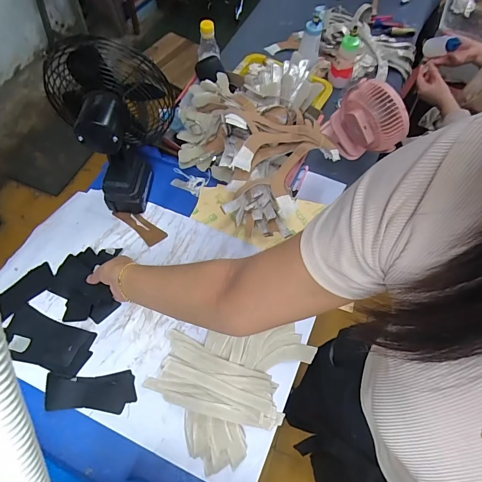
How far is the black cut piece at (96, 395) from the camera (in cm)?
55.6
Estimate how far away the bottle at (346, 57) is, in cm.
91.0
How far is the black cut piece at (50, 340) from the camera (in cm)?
58.8
